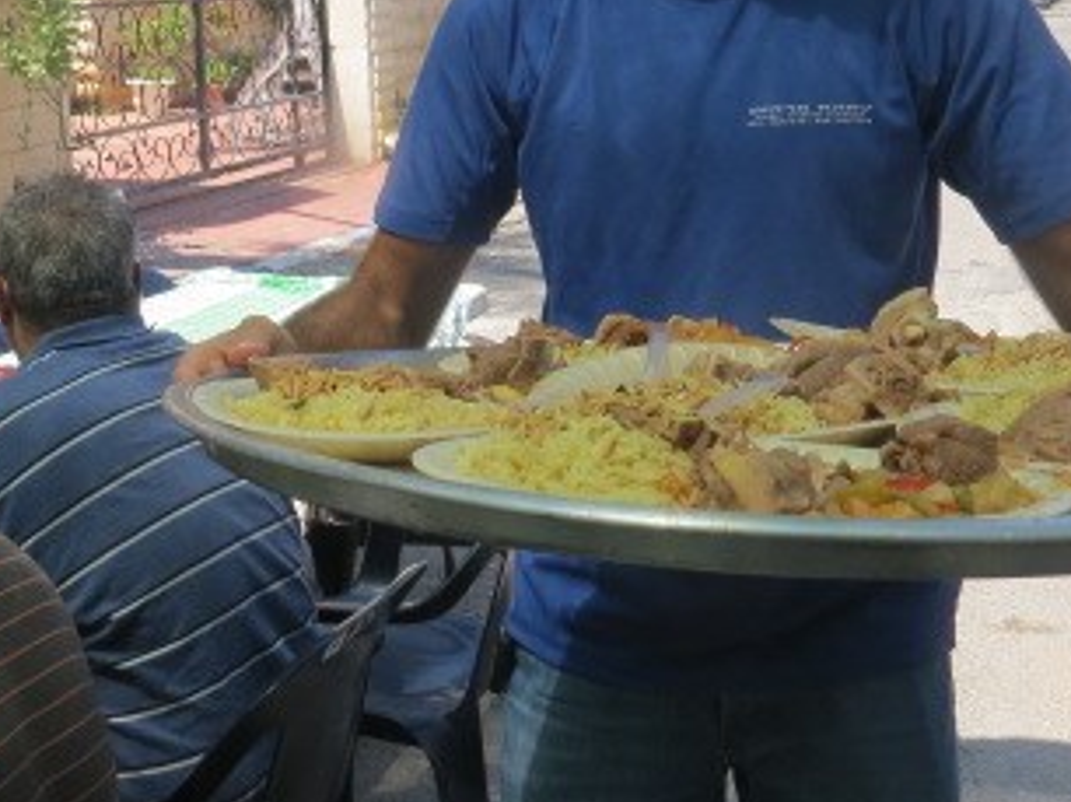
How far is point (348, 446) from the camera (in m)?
1.68
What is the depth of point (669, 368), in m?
1.75
